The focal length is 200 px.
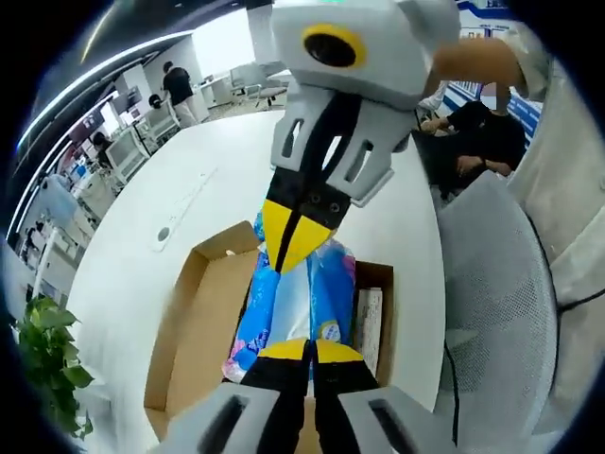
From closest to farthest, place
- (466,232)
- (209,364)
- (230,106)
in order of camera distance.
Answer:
(209,364), (466,232), (230,106)

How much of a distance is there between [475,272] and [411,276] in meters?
0.114

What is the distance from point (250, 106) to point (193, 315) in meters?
3.929

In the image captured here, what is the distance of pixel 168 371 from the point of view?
0.681 feet

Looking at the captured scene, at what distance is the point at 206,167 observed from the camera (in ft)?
1.671

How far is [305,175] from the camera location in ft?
0.378

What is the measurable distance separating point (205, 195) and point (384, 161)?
1.526 feet

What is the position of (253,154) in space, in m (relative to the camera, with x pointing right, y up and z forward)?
(-0.168, 0.266, 0.511)

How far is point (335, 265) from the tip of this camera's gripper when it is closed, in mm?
49

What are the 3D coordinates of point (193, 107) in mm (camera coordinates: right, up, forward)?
(-2013, 2374, 2294)

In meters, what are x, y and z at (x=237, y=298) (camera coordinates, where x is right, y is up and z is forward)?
(-0.083, -0.057, 0.207)

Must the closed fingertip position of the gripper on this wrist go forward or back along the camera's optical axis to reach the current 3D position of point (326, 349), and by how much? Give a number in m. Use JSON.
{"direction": "back", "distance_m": 0.032}

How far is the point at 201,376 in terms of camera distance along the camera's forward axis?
17.4cm

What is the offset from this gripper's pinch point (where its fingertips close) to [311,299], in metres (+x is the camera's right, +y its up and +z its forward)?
(0.002, 0.016, 0.005)

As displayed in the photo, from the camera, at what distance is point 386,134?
92mm

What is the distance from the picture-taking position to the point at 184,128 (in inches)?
98.12

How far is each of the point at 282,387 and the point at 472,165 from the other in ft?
3.661

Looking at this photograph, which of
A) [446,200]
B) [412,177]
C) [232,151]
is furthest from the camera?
[446,200]

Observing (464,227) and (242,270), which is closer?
(242,270)

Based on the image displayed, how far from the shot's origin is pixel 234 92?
3.079 metres

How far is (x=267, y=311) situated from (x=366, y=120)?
5.36 inches

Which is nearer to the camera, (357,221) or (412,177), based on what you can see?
(357,221)

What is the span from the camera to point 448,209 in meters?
0.328

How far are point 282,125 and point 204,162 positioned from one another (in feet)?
1.875

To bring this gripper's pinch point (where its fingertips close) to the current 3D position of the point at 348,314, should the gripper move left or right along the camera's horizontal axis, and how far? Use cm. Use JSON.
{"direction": "right", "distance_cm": 2.9}

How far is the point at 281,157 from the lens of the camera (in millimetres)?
113

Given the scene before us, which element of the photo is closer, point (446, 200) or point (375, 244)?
point (375, 244)
